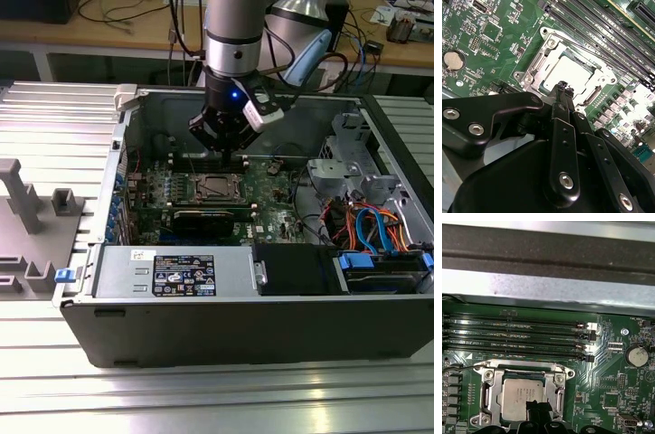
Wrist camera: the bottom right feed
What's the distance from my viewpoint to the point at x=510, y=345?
202 mm
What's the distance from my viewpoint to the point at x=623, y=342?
220 mm
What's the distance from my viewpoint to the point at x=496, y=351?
201 mm
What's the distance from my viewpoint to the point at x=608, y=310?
207 mm
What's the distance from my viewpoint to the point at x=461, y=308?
196 mm
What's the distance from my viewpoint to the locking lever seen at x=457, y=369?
193 mm
